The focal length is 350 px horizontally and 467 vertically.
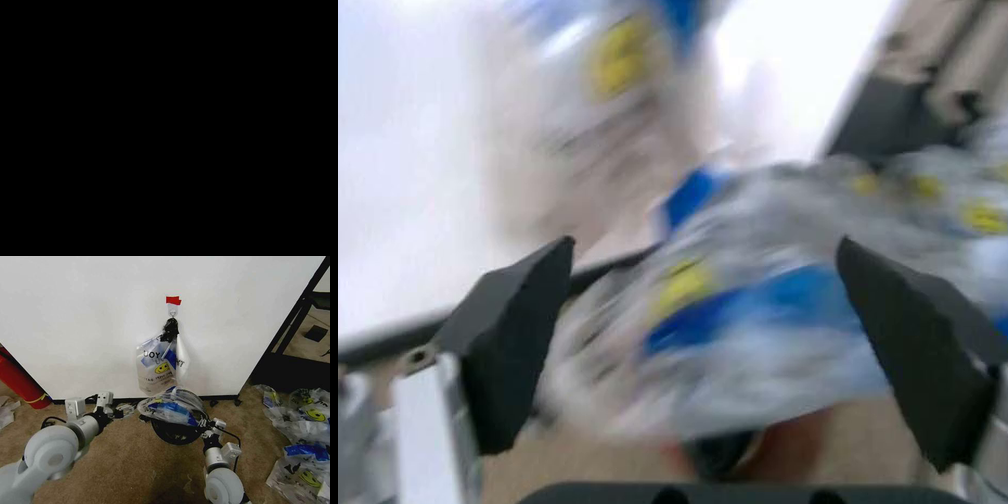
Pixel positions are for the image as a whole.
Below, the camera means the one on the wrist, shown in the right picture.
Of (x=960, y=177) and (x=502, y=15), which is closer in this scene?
(x=502, y=15)

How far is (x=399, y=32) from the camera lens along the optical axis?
11.44 inches

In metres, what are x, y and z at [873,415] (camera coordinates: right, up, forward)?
(0.390, -0.238, 0.677)

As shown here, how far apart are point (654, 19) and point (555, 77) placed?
11.6cm

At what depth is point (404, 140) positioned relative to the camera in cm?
34.5

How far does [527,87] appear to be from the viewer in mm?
303

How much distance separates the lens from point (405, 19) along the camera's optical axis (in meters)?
0.288

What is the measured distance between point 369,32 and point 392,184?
12.3cm

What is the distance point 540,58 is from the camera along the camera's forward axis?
0.965 ft

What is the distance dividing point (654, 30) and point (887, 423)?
0.683 m

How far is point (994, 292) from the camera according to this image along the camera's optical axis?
731 millimetres

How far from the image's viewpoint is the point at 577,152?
1.117 feet

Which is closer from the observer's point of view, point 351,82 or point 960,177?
point 351,82

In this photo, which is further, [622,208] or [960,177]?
[960,177]

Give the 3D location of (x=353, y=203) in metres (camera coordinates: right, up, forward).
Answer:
(-0.325, 0.037, 0.358)

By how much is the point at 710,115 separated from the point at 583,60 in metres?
0.138

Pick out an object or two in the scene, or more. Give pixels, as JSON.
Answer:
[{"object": "blurred bag", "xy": [764, 314]}]

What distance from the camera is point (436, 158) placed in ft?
1.213
